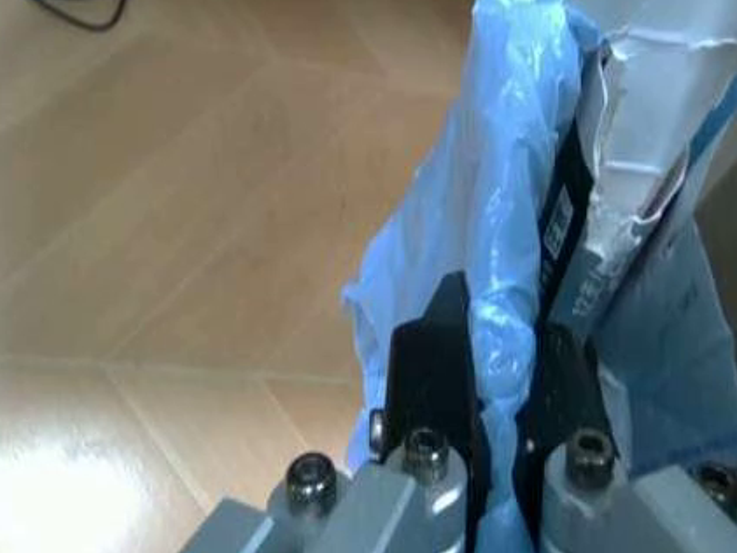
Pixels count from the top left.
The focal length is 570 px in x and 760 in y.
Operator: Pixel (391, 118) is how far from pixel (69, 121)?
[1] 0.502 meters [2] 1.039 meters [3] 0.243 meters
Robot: 1
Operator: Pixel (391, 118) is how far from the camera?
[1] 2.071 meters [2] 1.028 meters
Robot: 2
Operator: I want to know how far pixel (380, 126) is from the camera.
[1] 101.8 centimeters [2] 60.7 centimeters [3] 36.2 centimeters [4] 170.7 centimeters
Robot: 1
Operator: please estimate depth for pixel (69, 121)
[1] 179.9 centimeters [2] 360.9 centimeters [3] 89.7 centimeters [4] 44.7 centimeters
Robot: 3
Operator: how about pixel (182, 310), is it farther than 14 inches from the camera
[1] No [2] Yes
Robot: 2
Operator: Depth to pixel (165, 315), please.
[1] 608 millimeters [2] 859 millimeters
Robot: 2
